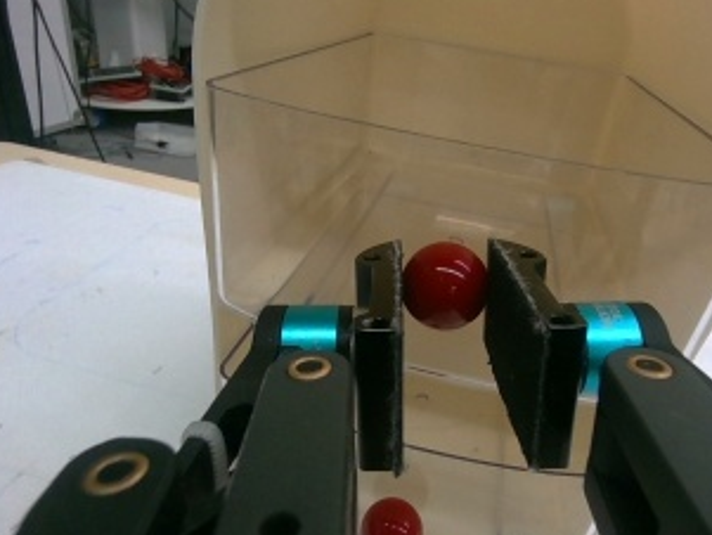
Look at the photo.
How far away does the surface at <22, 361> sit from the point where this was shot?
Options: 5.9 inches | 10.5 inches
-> 10.5 inches
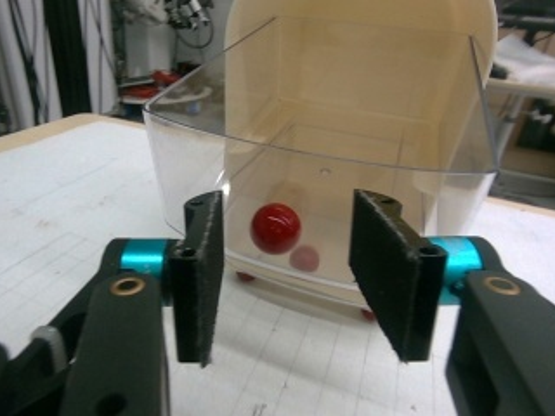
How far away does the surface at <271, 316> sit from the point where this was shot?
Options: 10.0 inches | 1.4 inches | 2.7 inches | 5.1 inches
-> 10.0 inches
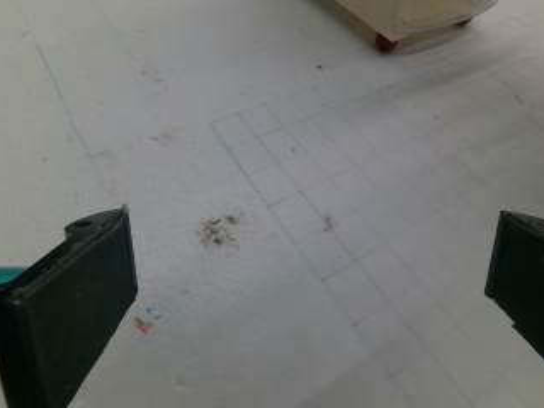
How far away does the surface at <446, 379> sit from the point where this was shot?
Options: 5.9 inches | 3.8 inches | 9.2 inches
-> 5.9 inches
